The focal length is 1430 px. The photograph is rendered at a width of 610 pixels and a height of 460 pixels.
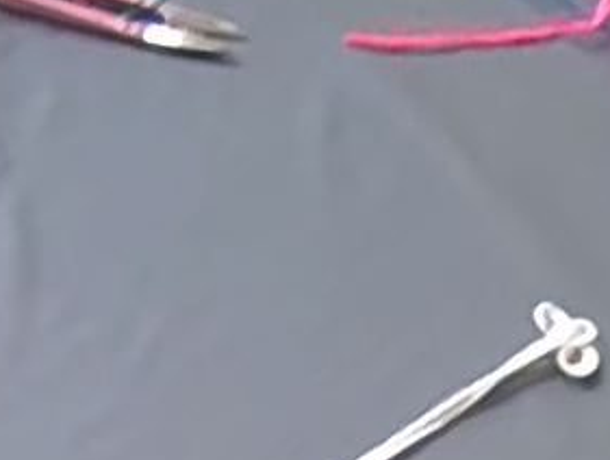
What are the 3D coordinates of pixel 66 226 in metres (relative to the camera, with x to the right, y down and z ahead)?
(-0.081, -0.001, 0.483)

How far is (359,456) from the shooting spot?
1.435 ft

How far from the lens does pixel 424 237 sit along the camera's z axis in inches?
19.25

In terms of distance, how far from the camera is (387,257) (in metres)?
0.481

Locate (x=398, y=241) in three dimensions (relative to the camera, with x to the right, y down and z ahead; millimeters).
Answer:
(31, 4, 486)

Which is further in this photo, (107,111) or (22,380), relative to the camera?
(107,111)

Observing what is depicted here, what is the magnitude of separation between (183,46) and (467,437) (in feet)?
0.641

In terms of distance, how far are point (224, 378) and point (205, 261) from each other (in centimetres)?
4.4

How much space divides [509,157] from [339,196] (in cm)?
6.7

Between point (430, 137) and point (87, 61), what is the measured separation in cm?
13.3

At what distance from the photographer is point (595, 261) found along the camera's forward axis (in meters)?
0.494

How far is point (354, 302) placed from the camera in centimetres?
46.9

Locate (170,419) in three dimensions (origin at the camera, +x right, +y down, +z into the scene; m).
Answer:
(-0.041, 0.058, 0.439)

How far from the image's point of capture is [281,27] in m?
0.562

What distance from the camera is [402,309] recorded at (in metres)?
0.469

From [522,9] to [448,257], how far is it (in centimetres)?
14.1

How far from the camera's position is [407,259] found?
482 mm

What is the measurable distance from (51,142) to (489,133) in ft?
0.523

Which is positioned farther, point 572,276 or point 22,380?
point 572,276

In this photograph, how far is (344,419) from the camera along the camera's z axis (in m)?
0.443
